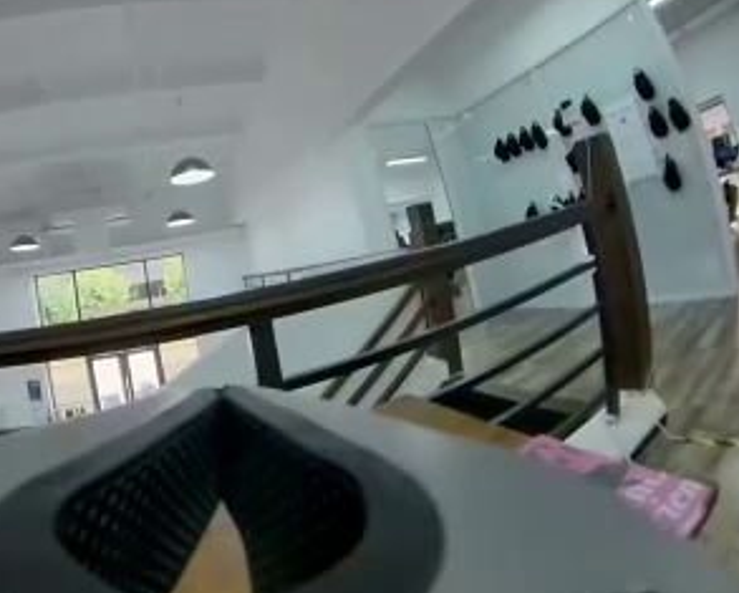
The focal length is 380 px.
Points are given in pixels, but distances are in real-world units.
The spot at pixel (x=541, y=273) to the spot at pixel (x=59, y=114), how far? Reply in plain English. My estimate is 5.70m.
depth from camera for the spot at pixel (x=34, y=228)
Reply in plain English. Somewhere near 4.52m.
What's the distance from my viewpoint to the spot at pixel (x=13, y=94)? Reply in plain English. I'd estimate 2.36m.
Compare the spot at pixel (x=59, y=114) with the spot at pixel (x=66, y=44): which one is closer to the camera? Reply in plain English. Looks like the spot at pixel (x=66, y=44).
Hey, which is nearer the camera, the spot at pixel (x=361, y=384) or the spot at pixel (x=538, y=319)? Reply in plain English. Going with the spot at pixel (x=361, y=384).
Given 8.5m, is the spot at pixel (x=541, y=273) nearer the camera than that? yes
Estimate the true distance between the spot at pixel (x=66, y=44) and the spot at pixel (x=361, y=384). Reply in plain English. Close to 3.92m.
